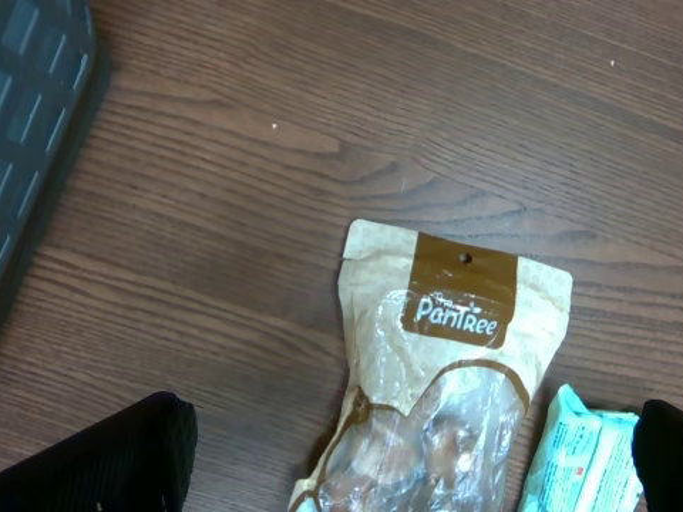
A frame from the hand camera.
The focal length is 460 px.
<question>From the point of view of a person staring straight into this camera, is the teal packet at (584, 478) toward their left or right?</question>
<answer>left</answer>
<question>With image x growing to the right, if the target is the PanTree snack pouch at (457, 307) and the gripper is at the teal packet at (584, 478), is the error (target x minus gripper x) positive or negative?</question>
<answer>negative</answer>
<question>If a waterline drawn on the image rose steadily from its bottom edge, which of the teal packet at (584, 478) or the PanTree snack pouch at (457, 307) would it reach first?</question>
<answer>the teal packet</answer>
